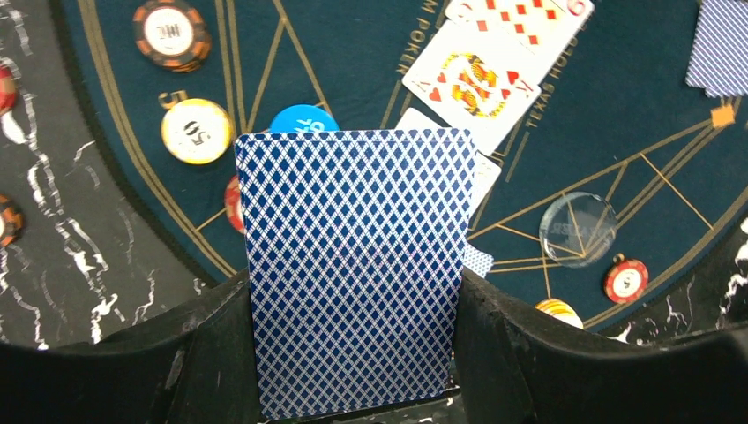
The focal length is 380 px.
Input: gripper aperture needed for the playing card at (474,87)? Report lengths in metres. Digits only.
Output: 0.056
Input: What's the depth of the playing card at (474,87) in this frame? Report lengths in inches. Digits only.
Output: 10.8
